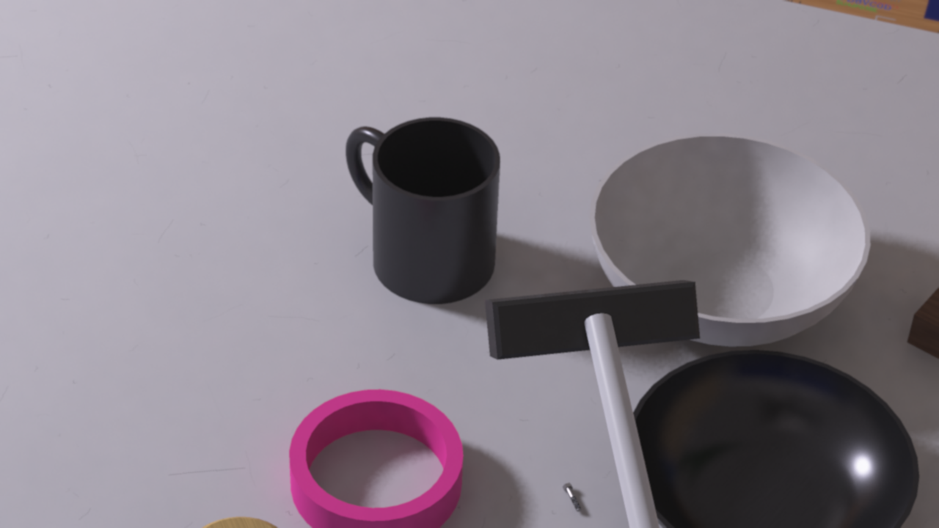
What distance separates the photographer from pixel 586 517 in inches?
43.57

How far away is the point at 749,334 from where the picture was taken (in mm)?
1149

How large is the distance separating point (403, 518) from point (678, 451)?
6.40 inches

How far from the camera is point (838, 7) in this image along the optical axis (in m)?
2.786

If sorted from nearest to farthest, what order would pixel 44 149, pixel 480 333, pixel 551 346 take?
1. pixel 551 346
2. pixel 480 333
3. pixel 44 149

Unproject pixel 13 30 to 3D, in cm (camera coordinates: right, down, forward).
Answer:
(-31.2, -16.0, 140.2)

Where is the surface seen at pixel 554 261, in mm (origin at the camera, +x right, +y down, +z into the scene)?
(52, -2, 1251)

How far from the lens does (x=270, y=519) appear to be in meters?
1.099

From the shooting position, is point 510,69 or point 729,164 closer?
point 729,164

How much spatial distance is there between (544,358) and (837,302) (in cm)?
17.1

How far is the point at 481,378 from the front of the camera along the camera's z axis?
1.179m

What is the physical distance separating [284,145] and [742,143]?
0.295m

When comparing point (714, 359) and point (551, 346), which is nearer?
point (551, 346)

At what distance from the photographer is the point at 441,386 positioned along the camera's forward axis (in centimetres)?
117.4

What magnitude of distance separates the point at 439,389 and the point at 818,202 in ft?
0.864

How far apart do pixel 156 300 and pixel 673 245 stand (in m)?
0.316

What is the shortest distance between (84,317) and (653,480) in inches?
13.84

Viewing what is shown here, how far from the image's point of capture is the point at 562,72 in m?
1.386

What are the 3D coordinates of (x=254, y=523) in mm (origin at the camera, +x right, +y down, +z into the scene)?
(-97, 118, 926)

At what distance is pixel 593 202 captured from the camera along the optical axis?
120.7cm

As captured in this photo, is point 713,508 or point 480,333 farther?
point 480,333

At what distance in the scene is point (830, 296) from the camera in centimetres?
120.0

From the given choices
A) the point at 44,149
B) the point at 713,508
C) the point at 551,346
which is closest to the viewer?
the point at 551,346
